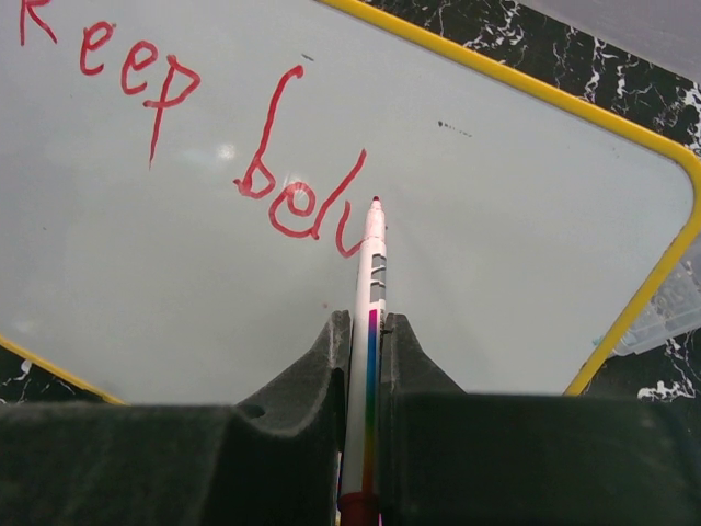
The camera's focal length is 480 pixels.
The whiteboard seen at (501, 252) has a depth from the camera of 207 millimeters.
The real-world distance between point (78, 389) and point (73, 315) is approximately 78 millimeters.
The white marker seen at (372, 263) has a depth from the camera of 164 millimeters.
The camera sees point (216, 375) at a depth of 283 millimeters.
